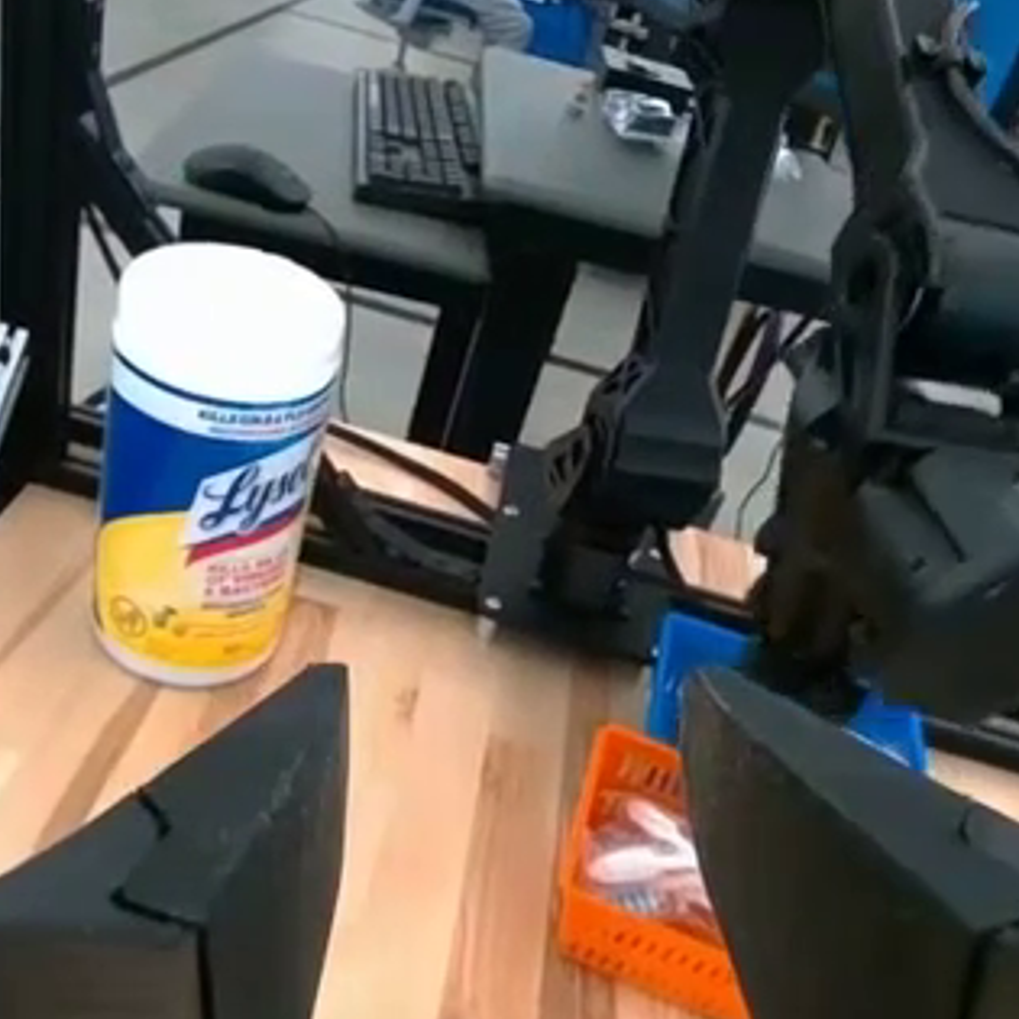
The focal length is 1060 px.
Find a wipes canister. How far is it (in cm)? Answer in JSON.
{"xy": [228, 315], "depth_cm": 46.7}
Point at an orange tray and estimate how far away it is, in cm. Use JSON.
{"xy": [622, 946], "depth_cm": 45.9}
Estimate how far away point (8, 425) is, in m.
0.632
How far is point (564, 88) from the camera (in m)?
1.270
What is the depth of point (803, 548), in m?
0.426
